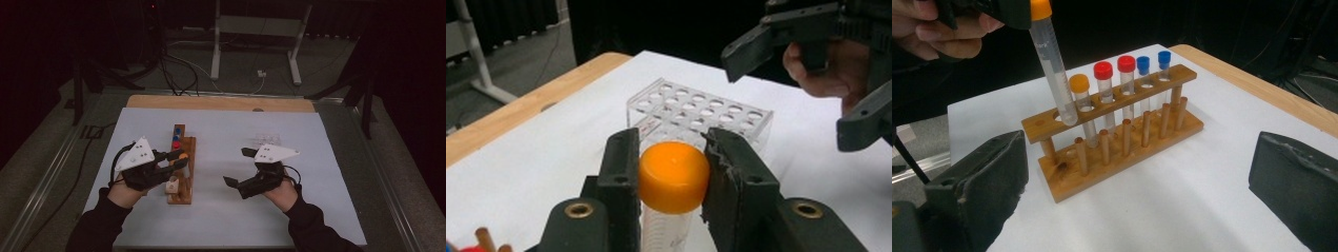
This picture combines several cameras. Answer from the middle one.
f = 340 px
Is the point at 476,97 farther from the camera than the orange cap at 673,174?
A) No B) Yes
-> B
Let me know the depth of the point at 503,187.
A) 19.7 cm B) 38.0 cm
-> B
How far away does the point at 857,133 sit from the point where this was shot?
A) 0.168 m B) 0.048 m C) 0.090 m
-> A
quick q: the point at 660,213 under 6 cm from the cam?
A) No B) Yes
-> A
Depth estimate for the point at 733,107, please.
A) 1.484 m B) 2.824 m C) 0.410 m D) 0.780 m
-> C
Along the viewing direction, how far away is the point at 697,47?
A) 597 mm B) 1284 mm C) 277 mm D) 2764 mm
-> B
